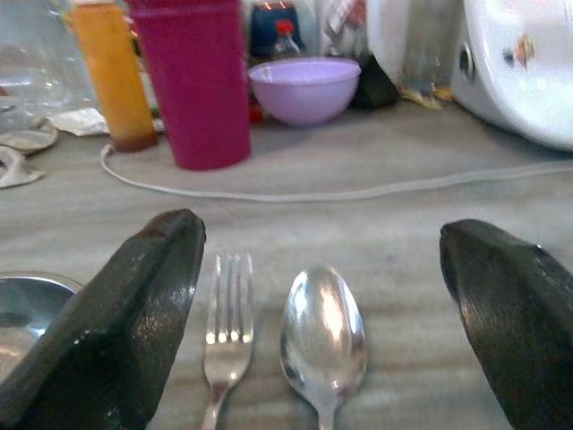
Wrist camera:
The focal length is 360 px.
steel fork position in the image:
[228, 336]
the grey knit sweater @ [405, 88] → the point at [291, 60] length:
Not in view
camera-to-point at [494, 156] distance:
350 mm
viewer distance to the polished steel spoon:
165 mm
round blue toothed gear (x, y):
Not in the image
